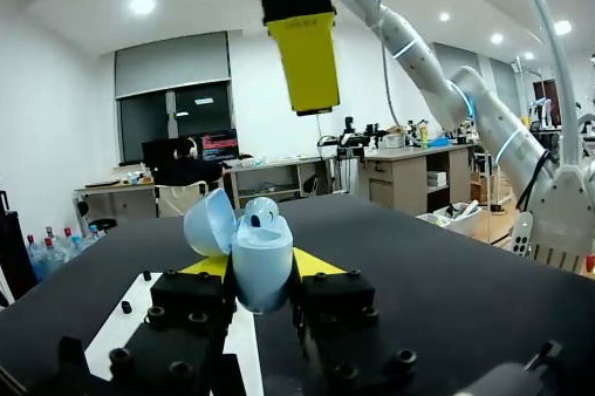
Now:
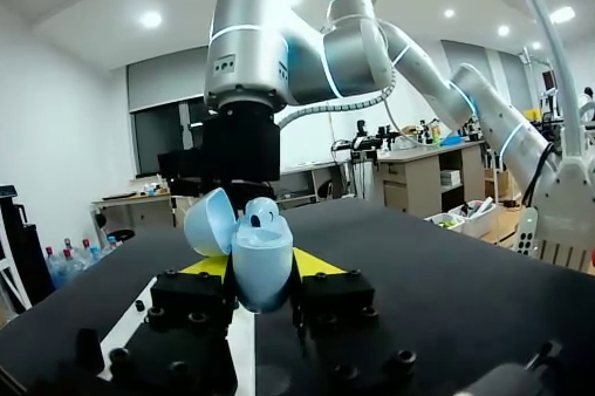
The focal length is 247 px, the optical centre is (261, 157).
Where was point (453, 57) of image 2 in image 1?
[446, 61]
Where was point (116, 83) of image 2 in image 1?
[104, 69]
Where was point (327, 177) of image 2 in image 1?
[312, 172]
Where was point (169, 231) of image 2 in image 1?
[153, 222]
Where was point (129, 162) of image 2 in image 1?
[113, 149]
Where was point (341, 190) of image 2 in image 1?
[326, 185]
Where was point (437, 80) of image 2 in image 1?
[439, 78]
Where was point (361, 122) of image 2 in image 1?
[349, 119]
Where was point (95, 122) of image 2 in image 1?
[81, 107]
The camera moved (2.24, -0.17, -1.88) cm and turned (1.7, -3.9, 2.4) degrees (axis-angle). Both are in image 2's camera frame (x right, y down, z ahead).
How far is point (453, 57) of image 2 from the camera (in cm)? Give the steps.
Match in image 1: (446, 61)
Lens distortion: too large to triangulate
Depth by eye ≈ 275.6 cm
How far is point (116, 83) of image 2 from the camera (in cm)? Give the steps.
Match in image 1: (104, 69)
Lens distortion: too large to triangulate
Depth by eye ≈ 283.6 cm
